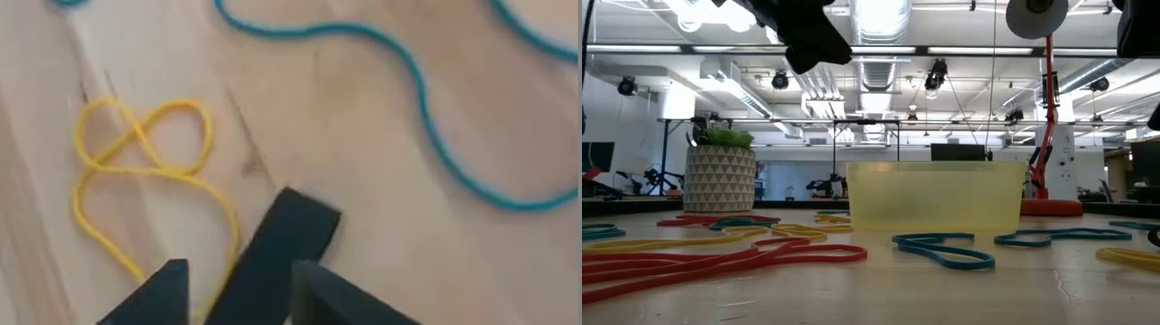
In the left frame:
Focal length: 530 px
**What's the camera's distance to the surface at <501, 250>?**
Somewhere near 6.2 inches.

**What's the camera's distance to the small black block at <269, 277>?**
Somewhere near 6.1 inches.

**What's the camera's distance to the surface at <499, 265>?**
Somewhere near 6.2 inches.

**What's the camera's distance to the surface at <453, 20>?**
Somewhere near 6.9 inches.

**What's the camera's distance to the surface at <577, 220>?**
Somewhere near 6.1 inches.

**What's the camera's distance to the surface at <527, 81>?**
Somewhere near 6.6 inches.

